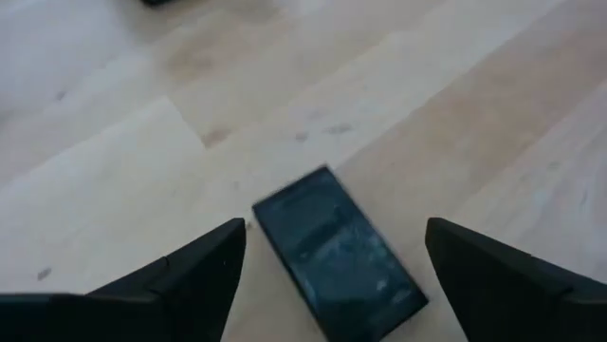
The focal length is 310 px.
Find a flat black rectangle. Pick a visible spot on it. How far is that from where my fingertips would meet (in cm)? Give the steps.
Where the fingertips would meet: at (334, 228), depth ≈ 11.0 cm
Flat black rectangle: at (337, 251), depth ≈ 10.5 cm
Ahead = object depth - fingertip depth = 10.5 - 11.0 = -0.5 cm
Right of the fingertips ≈ 0.1 cm
Down from the fingertips ≈ 0.7 cm
Distance = sqrt(ahead^2 + right^2 + down^2) = sqrt((-0.5)^2 + 0.1^2 + 0.7^2) = 0.9 cm
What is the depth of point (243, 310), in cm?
11.3
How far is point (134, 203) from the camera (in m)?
0.136
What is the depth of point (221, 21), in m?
0.193
